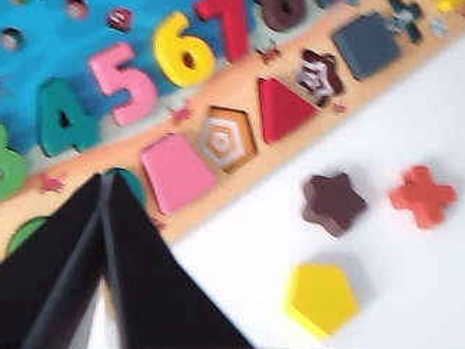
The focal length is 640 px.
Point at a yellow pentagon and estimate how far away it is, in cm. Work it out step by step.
Position in the image: (321, 302)
Edges: (296, 320), (344, 272)
Span in the image = √((344 - 296)² + (320 - 272)²) = 68 px
Real span ≈ 3.5 cm
Distance = focal length × real span / span in the image = 640 × 3.5 / 68 = 32.9 cm
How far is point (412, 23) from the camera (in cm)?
42.2
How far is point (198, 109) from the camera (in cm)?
34.9
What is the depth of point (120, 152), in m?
0.328
